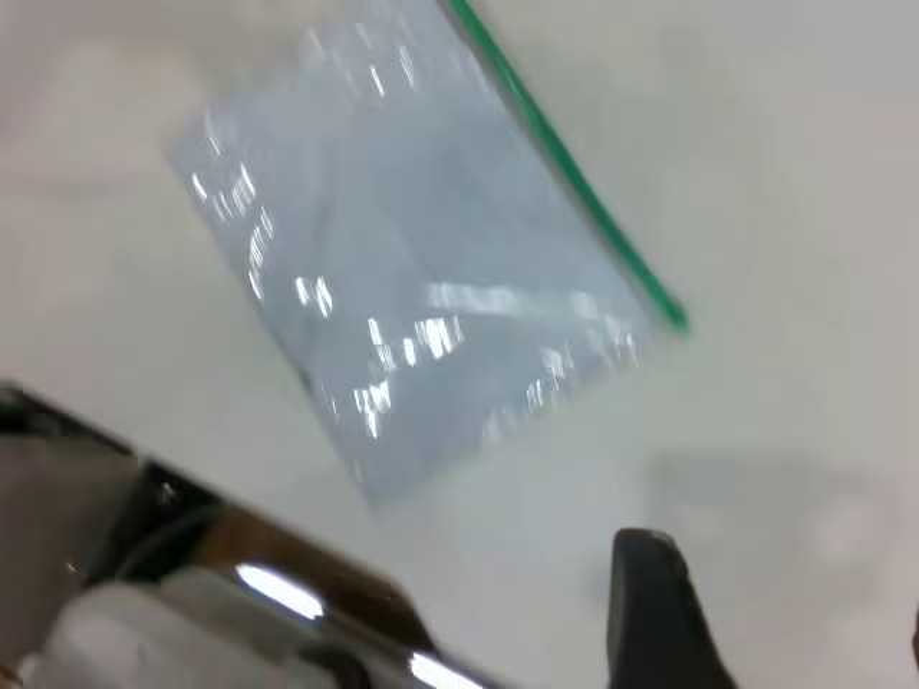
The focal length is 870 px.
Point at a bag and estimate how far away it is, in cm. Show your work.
Pixel: (418, 246)
Opposite edges: (303, 38), (533, 417)
Size in pixels = √((533 − 303)² + (417 − 38)²) = 443 px
Physical size ≈ 31.4 cm
Depth = focal length × physical size ÷ size in pixels = 870 × 31.4 ÷ 443 = 61.7 cm
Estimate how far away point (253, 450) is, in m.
0.59
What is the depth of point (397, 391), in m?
0.58
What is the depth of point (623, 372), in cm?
55.6
